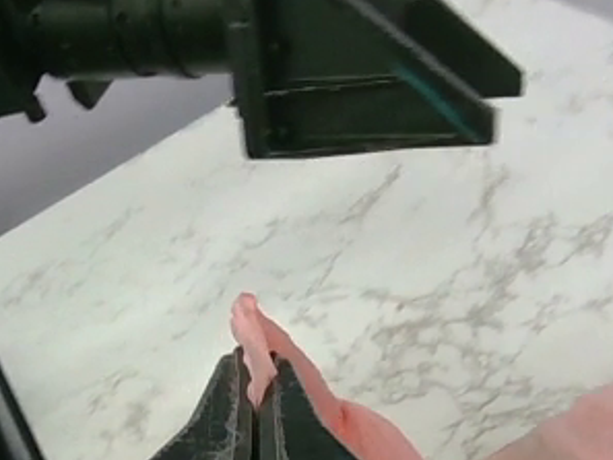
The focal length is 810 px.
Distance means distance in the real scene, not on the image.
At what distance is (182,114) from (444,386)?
0.523 metres

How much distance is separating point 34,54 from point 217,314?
380mm

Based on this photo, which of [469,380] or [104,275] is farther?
[104,275]

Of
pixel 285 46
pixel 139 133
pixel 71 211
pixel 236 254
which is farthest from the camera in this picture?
pixel 139 133

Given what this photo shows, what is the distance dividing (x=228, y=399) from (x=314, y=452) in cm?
2.5

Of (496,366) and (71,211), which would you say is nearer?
(496,366)

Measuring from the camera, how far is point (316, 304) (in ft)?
2.208

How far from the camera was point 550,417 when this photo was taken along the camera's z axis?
54.8cm

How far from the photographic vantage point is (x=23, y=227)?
848 millimetres

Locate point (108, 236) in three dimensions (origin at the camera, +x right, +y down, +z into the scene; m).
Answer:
(-0.200, 0.007, 0.804)

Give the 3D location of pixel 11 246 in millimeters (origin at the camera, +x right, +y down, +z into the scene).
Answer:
(-311, 17, 832)

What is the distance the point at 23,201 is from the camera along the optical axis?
0.912m

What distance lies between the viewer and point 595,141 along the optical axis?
73.7 cm

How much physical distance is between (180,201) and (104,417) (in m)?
0.258

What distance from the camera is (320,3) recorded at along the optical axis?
268 mm

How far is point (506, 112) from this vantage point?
2.613ft

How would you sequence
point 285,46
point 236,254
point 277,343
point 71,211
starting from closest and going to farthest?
1. point 277,343
2. point 285,46
3. point 236,254
4. point 71,211

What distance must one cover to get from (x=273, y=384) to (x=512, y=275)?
547 mm

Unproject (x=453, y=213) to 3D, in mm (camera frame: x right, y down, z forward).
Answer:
(127, -14, 712)

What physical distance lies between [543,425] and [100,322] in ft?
1.286

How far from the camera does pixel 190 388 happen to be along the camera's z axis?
638mm

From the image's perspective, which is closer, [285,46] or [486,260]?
[285,46]

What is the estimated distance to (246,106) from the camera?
11.27 inches
